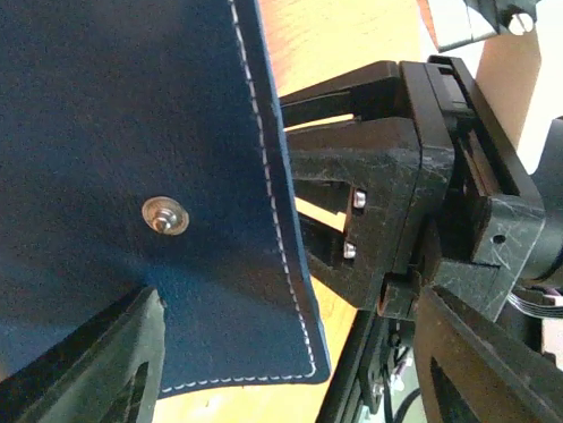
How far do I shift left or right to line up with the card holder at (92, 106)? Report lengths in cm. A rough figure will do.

left by 4

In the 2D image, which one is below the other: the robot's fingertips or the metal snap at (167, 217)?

the robot's fingertips

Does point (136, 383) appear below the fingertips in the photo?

yes

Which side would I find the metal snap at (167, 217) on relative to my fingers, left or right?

left

